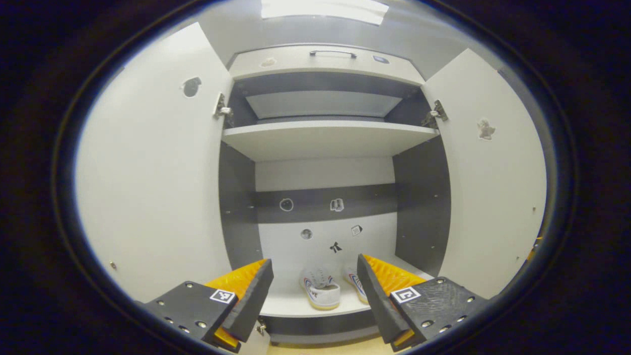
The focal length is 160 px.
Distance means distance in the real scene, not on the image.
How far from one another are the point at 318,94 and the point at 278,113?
0.177 m

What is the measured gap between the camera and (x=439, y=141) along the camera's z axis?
31.8cm

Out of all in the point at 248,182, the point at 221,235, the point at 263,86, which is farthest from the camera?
the point at 248,182

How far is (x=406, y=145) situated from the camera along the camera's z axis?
0.434 metres

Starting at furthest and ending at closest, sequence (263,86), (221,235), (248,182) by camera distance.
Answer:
(248,182) → (263,86) → (221,235)

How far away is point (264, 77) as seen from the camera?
0.985 ft

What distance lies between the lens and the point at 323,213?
0.538m

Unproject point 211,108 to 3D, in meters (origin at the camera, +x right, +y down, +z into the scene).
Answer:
(-0.186, -0.142, 0.217)

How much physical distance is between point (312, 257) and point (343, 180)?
0.337 meters

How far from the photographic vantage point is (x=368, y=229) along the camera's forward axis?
1.783ft

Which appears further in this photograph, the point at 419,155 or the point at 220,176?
the point at 419,155

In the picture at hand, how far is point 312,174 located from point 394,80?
16.93 inches

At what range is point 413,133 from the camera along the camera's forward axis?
1.084 ft

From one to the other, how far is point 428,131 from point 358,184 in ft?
1.044

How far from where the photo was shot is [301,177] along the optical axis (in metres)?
0.546

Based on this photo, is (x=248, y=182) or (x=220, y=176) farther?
(x=248, y=182)

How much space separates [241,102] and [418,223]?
67.8 cm

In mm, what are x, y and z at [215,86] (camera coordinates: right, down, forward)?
(-190, -199, 214)

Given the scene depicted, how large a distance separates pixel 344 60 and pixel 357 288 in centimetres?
67.4

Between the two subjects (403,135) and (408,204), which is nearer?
(403,135)

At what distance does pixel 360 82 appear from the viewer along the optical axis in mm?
349

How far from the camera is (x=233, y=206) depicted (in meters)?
0.353

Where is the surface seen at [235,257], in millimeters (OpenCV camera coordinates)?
(-188, 211, 300)
